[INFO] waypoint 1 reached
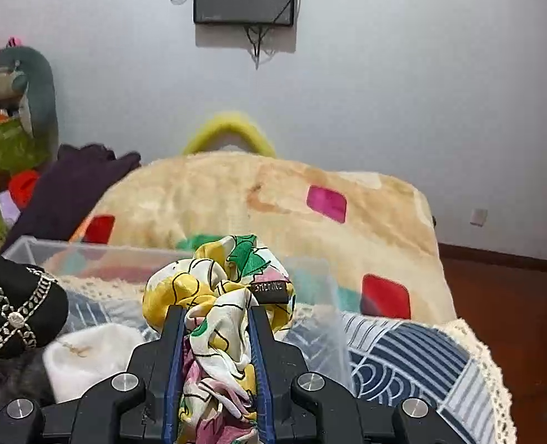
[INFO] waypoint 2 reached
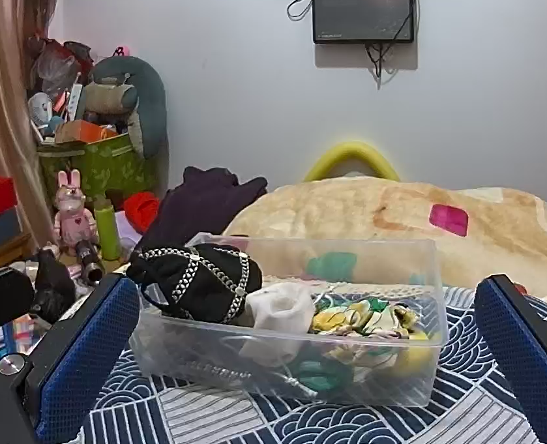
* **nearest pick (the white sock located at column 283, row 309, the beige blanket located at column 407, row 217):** The white sock.
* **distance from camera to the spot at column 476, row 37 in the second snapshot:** 127.6 centimeters.
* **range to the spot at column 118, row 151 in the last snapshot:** 169.0 centimeters.
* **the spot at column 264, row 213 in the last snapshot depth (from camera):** 88.0 centimeters.
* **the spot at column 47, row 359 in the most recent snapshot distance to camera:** 7.6 centimeters.
